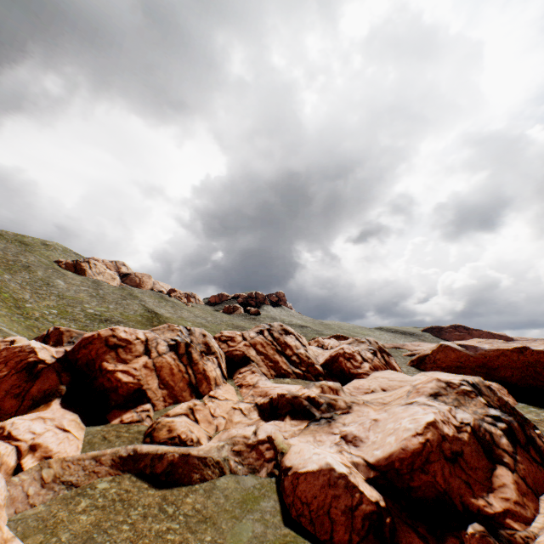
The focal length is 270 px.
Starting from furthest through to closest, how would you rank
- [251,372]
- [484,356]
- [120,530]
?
1. [484,356]
2. [251,372]
3. [120,530]

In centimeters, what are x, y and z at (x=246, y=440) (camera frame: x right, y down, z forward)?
(-173, 1161, 1872)

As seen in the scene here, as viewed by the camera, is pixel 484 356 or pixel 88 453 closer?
pixel 88 453

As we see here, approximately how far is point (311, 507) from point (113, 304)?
193ft

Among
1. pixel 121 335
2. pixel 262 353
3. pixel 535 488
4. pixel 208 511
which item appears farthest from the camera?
pixel 262 353

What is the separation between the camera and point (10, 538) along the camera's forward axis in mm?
8703

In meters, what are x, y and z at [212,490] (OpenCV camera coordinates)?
(-3.34, 12.15, 15.16)

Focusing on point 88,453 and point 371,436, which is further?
point 371,436

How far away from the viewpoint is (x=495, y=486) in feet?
46.7

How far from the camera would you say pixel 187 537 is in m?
12.2

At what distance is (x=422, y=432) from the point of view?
1517 cm

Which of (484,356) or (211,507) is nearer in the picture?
(211,507)

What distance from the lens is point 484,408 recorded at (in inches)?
732

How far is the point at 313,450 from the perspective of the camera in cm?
1694

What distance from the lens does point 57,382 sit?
2117cm

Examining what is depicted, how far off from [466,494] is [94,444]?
2183 cm

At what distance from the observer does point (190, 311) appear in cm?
7500

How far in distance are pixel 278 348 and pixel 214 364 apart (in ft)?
37.3

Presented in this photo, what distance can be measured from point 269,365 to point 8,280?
5001 cm

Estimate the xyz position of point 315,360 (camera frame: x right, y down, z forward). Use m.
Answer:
(6.61, 13.42, 41.09)

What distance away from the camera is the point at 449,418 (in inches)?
673

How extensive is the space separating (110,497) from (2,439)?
7730mm

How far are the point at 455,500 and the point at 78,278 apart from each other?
3240 inches
